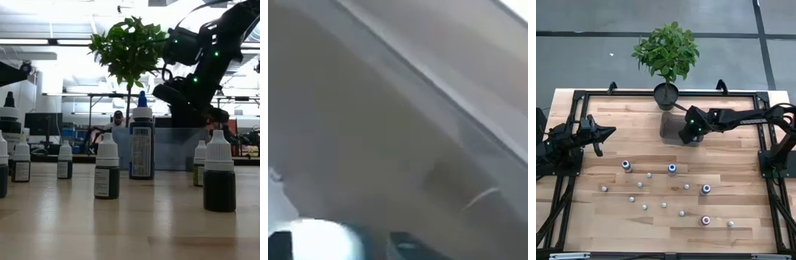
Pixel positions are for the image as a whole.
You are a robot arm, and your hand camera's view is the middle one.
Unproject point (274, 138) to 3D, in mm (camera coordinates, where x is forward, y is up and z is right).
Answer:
(169, -3, -44)

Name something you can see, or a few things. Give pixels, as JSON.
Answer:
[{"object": "clear rectangular plastic bin", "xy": [304, 136]}]

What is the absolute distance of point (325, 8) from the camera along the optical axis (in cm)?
18.0

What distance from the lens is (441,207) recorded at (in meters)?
0.167

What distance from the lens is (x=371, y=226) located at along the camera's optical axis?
0.539 ft

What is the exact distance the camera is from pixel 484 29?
0.181m

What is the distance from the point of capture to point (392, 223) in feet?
0.541

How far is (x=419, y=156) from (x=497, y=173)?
26mm

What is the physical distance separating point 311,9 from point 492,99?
72mm

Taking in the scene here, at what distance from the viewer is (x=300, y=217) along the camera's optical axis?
0.163 m

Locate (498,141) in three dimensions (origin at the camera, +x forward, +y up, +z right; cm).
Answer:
(17.3, -0.4, 3.2)

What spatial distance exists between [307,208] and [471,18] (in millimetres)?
88

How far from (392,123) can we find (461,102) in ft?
0.080

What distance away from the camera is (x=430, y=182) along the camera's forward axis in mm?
168

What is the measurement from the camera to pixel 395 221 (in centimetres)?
16.5
